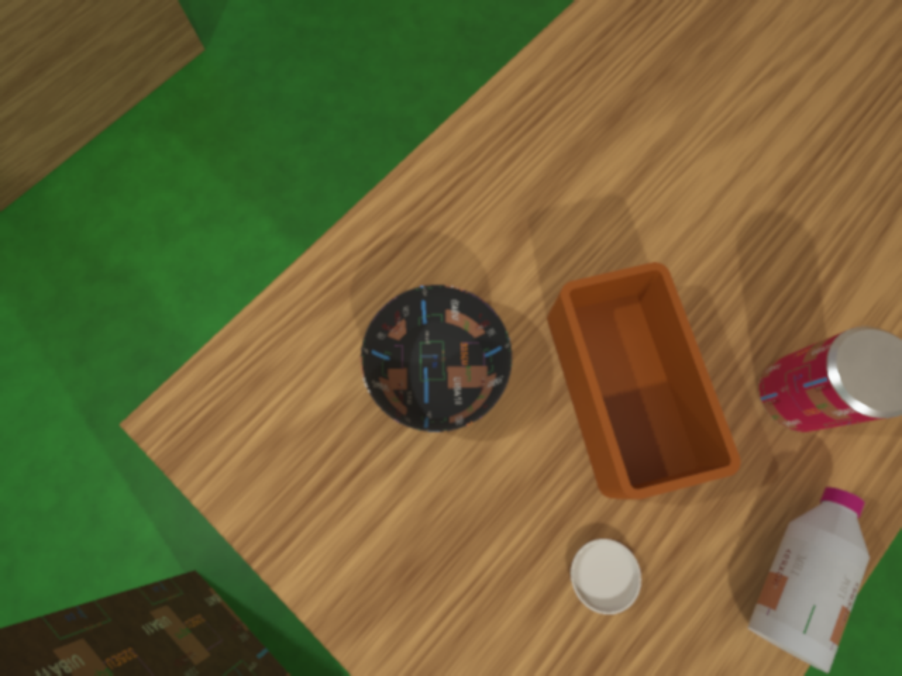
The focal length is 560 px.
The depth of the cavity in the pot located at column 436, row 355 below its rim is 5 cm.
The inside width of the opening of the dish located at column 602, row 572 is 6 cm.
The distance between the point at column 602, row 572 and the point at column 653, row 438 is 13 cm.
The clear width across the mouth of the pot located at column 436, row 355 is 13 cm.
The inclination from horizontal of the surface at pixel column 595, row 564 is 0 deg.
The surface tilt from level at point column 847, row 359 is 0 deg.
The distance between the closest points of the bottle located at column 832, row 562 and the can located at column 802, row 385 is 5 cm.
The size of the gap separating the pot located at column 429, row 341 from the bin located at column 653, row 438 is 5 cm.
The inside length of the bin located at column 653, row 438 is 18 cm.
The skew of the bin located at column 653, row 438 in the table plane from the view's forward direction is 14 deg.
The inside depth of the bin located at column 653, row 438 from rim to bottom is 6 cm.
